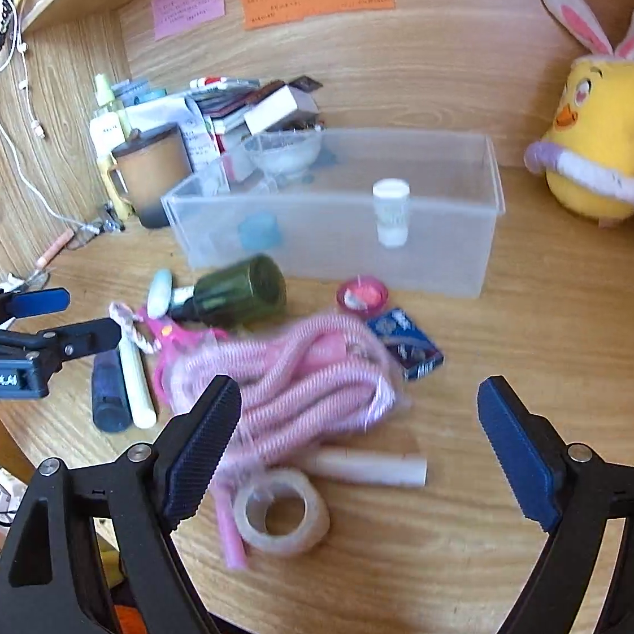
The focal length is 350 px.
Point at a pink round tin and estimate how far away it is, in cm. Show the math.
Location: (361, 296)
Opposite edges: (340, 287), (386, 305)
Size in pixels = √((386 − 340)² + (305 − 287)²) = 49 px
Real size ≈ 3.5 cm
Depth = focal length × real size / size in pixels = 350 × 3.5 / 49 = 25.0 cm
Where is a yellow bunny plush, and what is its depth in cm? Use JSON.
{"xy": [607, 137], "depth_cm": 22.3}
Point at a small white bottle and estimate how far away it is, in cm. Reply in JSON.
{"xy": [391, 210], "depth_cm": 20.7}
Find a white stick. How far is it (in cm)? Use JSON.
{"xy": [370, 467], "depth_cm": 14.4}
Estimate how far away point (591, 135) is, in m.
0.23
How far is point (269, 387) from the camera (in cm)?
16.0
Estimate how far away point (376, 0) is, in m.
0.32
